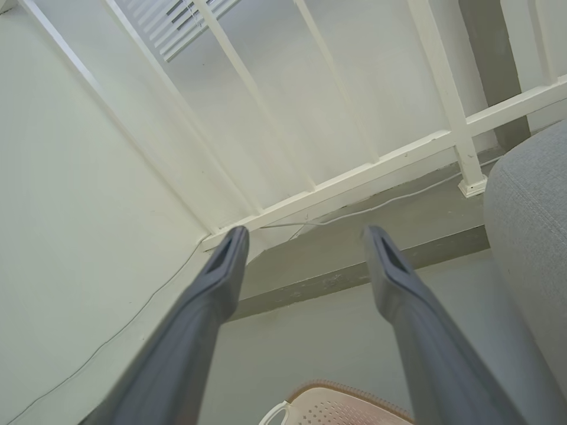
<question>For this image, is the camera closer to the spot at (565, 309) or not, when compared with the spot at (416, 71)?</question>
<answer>Yes</answer>
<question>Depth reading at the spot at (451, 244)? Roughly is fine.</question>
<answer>662 millimetres</answer>
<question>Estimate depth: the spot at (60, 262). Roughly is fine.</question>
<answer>859 millimetres</answer>
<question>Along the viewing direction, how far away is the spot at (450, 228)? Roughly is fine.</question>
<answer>668 millimetres</answer>
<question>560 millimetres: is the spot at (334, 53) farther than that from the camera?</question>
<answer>Yes</answer>
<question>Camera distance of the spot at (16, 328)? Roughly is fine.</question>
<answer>826 millimetres</answer>
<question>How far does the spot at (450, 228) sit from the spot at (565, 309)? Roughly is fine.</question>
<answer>460 millimetres</answer>
